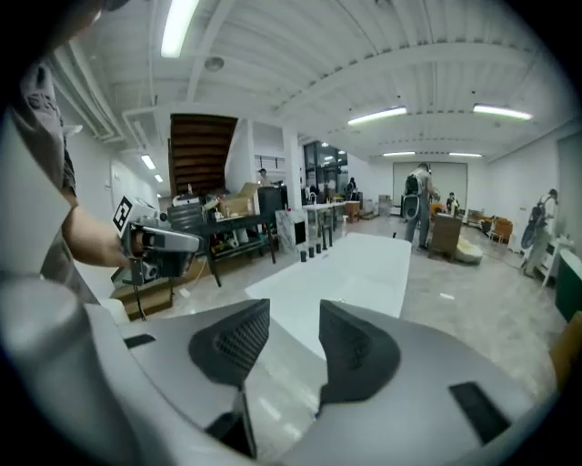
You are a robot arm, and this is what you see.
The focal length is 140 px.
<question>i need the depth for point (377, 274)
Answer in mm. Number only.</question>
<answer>1394</answer>
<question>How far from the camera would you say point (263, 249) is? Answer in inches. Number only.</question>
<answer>118.5</answer>
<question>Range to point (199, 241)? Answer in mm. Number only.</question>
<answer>211</answer>
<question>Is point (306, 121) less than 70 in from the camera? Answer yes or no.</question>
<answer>No.</answer>
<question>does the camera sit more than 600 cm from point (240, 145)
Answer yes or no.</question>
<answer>No.</answer>
